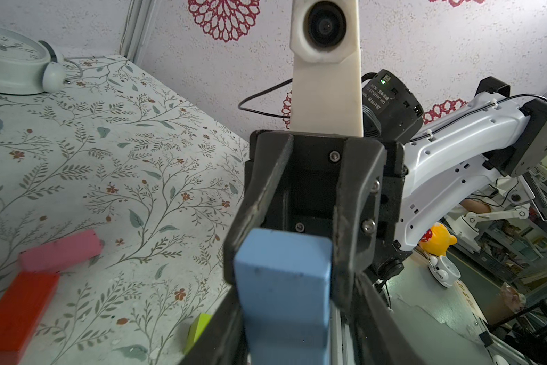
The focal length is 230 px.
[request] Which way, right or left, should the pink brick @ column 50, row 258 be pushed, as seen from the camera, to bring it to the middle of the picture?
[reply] Right.
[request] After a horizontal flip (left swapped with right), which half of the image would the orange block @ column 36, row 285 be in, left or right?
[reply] Right.
